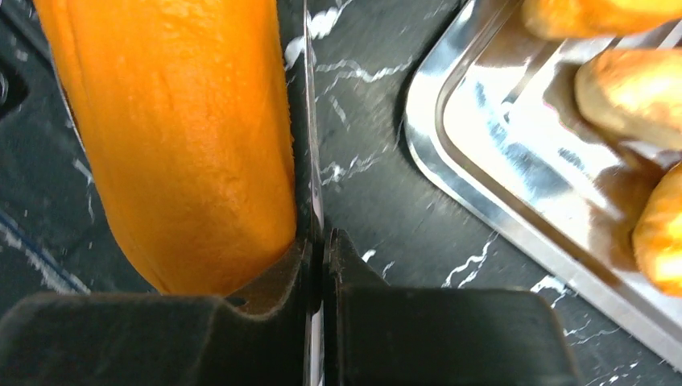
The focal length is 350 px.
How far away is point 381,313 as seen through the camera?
3.3 centimetres

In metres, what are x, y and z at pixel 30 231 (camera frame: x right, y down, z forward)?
(-0.142, 0.018, 0.157)

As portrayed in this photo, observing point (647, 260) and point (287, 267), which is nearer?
point (287, 267)

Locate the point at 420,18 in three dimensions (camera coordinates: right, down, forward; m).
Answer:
(0.034, -0.075, 0.150)

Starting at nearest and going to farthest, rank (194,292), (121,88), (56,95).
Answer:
(121,88), (194,292), (56,95)

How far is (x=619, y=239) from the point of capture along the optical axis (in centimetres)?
17.5

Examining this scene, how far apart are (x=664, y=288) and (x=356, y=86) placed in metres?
0.169

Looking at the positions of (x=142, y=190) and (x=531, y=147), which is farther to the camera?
(x=531, y=147)

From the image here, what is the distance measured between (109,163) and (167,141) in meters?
0.021

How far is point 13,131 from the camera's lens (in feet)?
0.491

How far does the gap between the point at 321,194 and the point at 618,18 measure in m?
0.122

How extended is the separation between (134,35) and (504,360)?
10.8 centimetres

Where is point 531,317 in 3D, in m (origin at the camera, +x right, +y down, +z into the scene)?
(0.018, 0.012, 0.032)

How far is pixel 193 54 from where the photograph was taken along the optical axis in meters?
0.095

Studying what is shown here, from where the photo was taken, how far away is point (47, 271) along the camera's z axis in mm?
159

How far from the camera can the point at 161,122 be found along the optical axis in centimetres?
9.8

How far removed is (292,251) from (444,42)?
0.104m

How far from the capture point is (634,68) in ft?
0.438

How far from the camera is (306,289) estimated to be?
11.0 centimetres

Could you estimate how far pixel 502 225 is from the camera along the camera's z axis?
0.160 meters

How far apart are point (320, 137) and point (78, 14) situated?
92 mm

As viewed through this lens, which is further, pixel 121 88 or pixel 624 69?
pixel 624 69

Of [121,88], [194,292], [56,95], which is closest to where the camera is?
[121,88]
